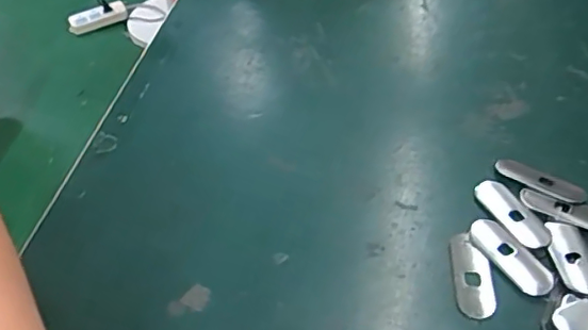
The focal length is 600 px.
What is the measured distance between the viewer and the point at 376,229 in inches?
12.98

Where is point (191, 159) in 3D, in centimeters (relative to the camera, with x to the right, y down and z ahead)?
(-6.5, -0.4, 38.4)

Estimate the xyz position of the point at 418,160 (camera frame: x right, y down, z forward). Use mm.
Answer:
(75, -3, 368)

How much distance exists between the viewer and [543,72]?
41.4 centimetres

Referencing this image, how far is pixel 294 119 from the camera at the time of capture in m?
0.403

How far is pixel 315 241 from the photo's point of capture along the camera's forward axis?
32.7 centimetres

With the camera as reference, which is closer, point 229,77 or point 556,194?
point 556,194

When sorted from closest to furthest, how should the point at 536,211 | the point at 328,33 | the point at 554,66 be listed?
the point at 536,211 < the point at 554,66 < the point at 328,33

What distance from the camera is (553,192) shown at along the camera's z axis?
337 millimetres

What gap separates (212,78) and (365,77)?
0.111 meters

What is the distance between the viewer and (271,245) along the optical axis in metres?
0.327

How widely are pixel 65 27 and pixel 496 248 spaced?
1668 millimetres

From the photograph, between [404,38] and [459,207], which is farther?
[404,38]

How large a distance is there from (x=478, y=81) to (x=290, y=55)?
0.136 m

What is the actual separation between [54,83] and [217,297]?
4.522 ft

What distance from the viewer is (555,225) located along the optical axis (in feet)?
1.050

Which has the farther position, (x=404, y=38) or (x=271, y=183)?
(x=404, y=38)

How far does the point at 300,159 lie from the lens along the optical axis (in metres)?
0.375

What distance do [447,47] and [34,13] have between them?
167.4cm

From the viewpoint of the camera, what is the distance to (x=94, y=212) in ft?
1.146

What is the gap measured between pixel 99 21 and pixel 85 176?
56.95 inches

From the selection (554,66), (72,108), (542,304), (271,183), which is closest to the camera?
(542,304)

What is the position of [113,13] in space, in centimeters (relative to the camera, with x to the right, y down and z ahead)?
(-50.9, -42.8, 170.2)
